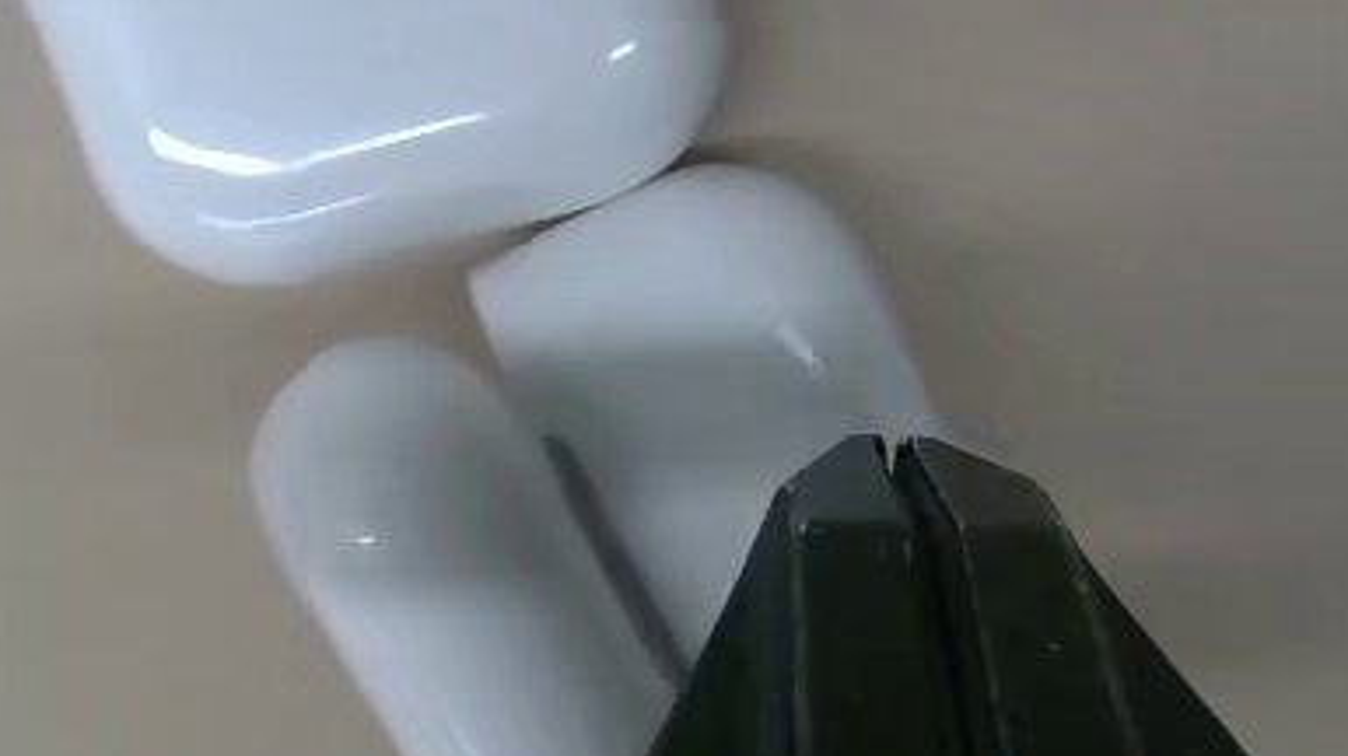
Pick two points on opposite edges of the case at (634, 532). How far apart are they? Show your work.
Real span ≈ 5.0 cm
Endpoints: (367, 703), (911, 357)
Apparent span = √((911 - 367)² + (703 - 357)²) = 645 px
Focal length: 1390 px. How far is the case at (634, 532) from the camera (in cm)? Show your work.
Depth = focal length × real span / apparent span = 1390 × 5.0 / 645 = 10.8 cm
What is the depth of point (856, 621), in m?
0.07
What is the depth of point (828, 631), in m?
0.07
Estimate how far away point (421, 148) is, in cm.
10.0
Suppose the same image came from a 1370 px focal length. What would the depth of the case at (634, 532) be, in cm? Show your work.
Depth = focal length × real span / apparent span = 1370 × 5.0 / 645 = 10.6 cm
